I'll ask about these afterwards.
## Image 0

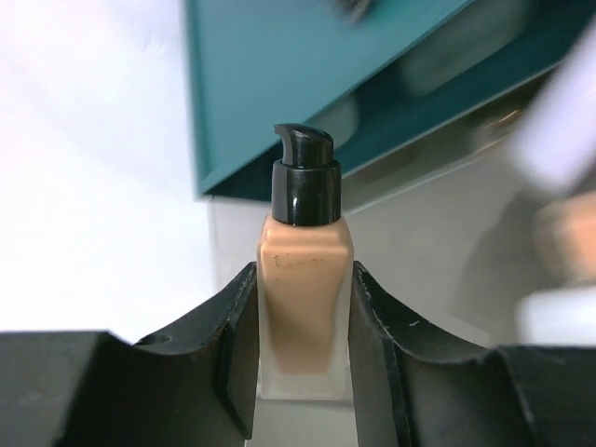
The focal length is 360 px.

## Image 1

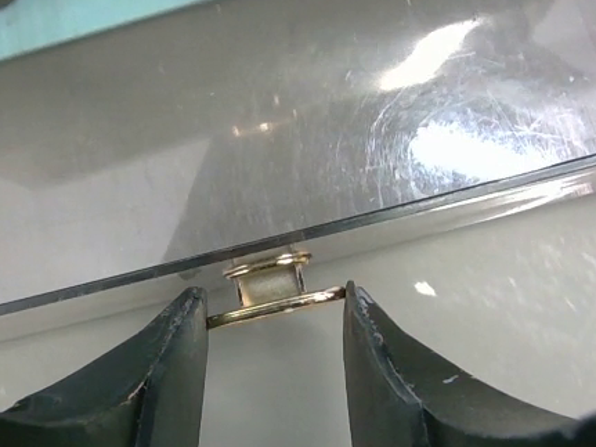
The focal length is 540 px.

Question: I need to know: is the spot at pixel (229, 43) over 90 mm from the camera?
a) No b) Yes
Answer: b

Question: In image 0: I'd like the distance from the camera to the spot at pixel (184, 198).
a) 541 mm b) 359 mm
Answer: b

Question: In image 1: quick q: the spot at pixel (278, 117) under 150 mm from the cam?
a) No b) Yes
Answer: a

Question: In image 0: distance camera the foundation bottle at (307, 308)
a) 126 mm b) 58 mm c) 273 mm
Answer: a

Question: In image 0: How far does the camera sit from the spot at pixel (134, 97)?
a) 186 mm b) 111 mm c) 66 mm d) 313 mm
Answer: d

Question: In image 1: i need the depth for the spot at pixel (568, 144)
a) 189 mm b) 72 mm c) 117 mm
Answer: a

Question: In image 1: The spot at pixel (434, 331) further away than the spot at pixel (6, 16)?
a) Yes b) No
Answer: b

